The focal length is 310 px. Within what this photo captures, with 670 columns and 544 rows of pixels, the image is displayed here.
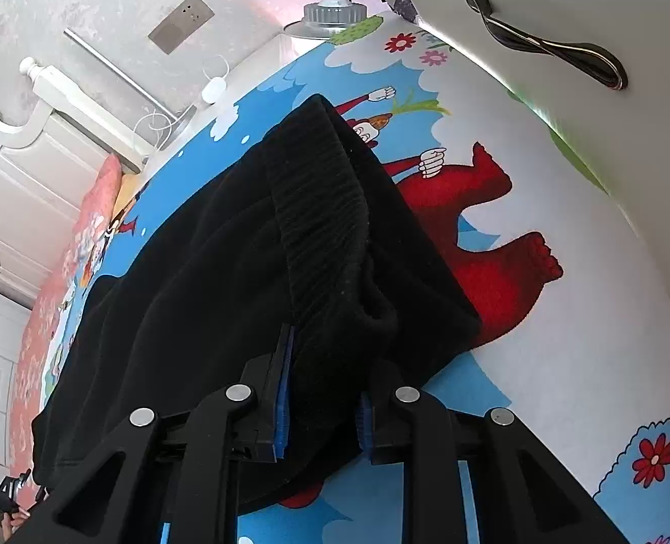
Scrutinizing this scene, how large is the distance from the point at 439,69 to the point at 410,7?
130 millimetres

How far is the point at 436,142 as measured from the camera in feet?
0.589

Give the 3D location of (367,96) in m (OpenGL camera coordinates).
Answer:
(0.030, 0.151, -0.238)

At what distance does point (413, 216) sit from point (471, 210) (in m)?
0.032

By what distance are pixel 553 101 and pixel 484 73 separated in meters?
0.078

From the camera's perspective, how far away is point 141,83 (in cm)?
63.9

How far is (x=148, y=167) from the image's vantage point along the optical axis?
0.688m

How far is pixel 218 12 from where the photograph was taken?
1.760ft

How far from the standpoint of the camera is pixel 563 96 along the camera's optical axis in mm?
112

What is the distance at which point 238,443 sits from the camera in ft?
0.208

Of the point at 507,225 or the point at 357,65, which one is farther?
the point at 357,65

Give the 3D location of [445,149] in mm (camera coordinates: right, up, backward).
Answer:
(69, 75, -174)

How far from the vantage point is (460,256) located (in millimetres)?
144

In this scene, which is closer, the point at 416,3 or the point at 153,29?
the point at 416,3

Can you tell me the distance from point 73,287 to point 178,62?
2.246 ft

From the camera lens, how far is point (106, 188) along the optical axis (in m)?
0.706

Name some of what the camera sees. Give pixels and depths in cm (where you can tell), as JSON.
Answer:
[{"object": "pants", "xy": [194, 286]}, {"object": "lamp", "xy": [333, 7], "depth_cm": 37.4}, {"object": "handle", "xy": [549, 43]}]

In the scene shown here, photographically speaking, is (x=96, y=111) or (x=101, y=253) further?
(x=96, y=111)
